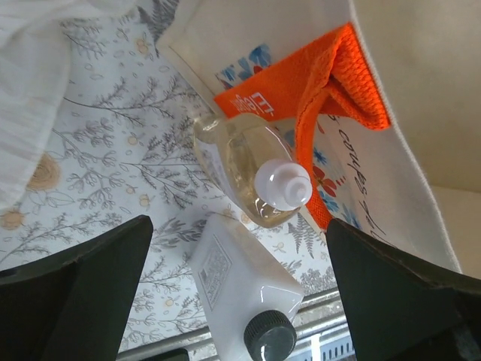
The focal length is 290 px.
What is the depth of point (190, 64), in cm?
30.7
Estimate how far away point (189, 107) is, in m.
0.321
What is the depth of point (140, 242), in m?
0.135
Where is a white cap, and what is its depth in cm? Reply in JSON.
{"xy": [282, 186], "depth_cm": 16.2}
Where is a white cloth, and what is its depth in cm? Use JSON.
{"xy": [34, 45], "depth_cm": 25.1}
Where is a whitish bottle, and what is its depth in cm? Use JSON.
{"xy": [251, 297], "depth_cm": 20.4}
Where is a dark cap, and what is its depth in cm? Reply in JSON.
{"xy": [269, 334], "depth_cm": 19.3}
